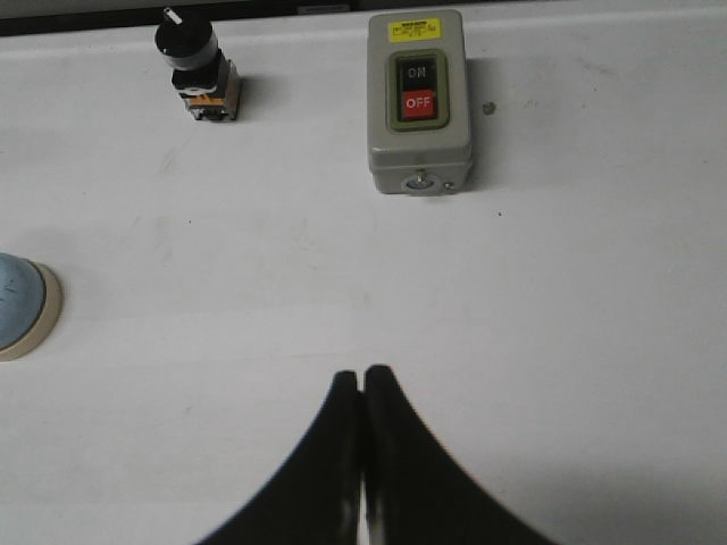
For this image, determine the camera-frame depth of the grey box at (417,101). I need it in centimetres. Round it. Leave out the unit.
31
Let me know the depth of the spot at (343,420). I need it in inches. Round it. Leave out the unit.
4
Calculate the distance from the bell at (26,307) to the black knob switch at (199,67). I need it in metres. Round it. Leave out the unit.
0.17
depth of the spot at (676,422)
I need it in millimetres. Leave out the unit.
284
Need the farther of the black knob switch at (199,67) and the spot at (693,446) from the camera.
black knob switch at (199,67)
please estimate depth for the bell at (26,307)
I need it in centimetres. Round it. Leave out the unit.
32
